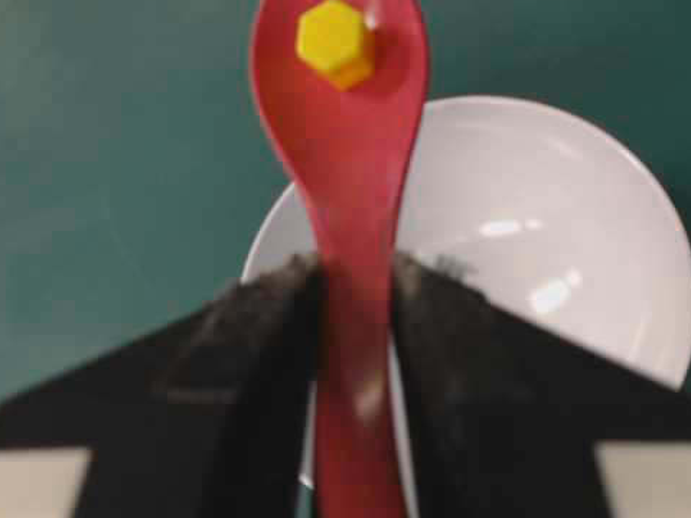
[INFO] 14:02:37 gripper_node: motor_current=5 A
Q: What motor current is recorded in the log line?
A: The recorded motor current is 5 A.
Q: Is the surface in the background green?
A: Yes, the surface in the background is green.
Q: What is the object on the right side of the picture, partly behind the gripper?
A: It is a white bowl.
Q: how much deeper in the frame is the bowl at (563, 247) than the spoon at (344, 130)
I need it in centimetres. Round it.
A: ~16 cm
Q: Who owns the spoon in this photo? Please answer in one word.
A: Unknown
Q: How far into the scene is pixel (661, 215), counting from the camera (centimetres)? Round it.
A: ~29 cm
